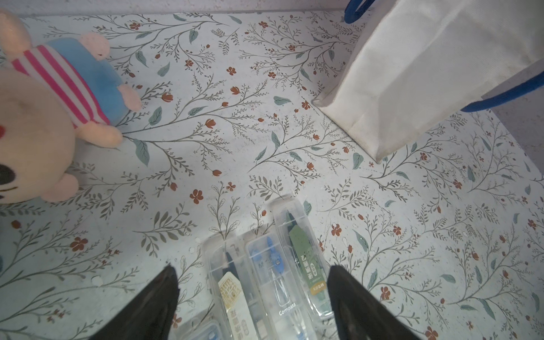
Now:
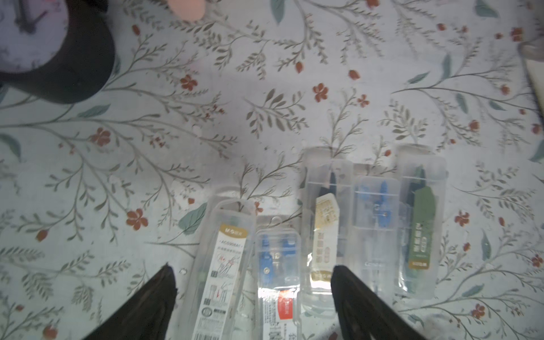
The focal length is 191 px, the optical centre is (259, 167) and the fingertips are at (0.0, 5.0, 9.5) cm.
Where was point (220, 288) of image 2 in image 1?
out of view
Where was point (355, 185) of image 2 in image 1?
[248, 252]
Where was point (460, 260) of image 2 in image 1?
[352, 261]
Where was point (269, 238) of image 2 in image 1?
out of view
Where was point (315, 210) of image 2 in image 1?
[220, 293]
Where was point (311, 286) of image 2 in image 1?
out of view
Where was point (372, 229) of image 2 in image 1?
[273, 280]
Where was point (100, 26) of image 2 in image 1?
out of view
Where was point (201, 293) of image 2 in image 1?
out of view
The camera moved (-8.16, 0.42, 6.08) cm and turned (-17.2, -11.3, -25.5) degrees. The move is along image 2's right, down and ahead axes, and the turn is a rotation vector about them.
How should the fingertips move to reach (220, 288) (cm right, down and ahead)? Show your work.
In image 1: out of view, so can't triangulate
Depth by eye ~ 16.1 cm
Right of the camera ~ -3.3 cm
Down from the camera ~ 9.5 cm
Offset = (right, down, depth) - fingertips = (-3.3, 9.5, 16.1) - (0.0, 5.0, 9.5) = (-3.3, 4.5, 6.6) cm
If I closed now, would that point be between the fingertips? no
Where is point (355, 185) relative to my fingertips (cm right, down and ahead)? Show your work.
In image 1: (248, 252)
Lens distortion: small
With the camera's turn undone = (248, 252) rotated by (17.2, 11.3, 25.5) degrees = (264, 187)
Parallax in x = 264 - 355 = -91 px
Pixels from centre = 264 - 259 = 5 px
Depth = (focal length * move right - pixels from centre * move ahead) / parallax = (191 * (-8.16) - 5 * 6.08) / (-91) = (-1558.56 - 30.4) / (-91) = -1588.96 / (-91) = 17.5 cm
Right of the camera ~ 8.9 cm
Down from the camera ~ 1.5 cm
Offset = (right, down, depth) - fingertips = (8.9, 1.5, 17.5) - (0.0, 5.0, 9.5) = (8.9, -3.5, 8.0) cm
If I closed now, would that point be between the fingertips? no
